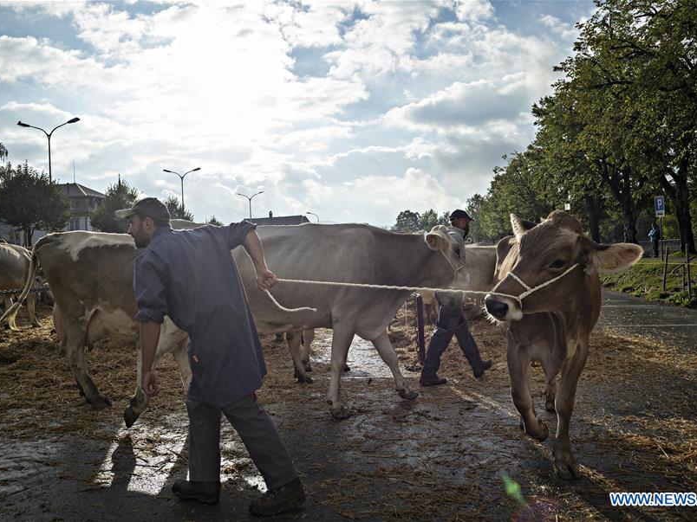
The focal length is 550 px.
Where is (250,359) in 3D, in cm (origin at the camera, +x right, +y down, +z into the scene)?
(-71, 72, 399)

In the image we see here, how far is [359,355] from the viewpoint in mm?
10185

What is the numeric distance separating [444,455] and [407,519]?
4.05 ft

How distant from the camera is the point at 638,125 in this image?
19.8 meters

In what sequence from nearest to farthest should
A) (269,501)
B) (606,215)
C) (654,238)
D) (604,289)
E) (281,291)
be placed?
(269,501)
(281,291)
(604,289)
(654,238)
(606,215)

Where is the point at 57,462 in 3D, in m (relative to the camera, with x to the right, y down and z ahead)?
(-2.58, 1.79, 4.92)

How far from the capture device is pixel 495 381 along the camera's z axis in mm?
7491

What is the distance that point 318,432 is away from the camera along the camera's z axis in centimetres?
562

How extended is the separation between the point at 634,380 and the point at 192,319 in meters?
6.09

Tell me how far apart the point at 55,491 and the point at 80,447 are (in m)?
1.02

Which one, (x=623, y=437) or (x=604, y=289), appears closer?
(x=623, y=437)

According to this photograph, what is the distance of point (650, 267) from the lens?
845 inches

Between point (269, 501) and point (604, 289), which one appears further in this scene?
point (604, 289)

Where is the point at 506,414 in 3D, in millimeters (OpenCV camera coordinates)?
(1733, 1680, 5995)

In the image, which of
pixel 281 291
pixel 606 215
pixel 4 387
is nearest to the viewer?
pixel 281 291

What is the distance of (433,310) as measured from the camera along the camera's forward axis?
43.0ft

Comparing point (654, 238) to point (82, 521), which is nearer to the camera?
point (82, 521)

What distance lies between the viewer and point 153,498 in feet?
13.7

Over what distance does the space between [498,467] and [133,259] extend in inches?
195

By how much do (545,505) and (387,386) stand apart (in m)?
3.76

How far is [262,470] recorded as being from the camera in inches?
153

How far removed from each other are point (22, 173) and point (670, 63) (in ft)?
150

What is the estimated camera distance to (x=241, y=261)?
653 centimetres
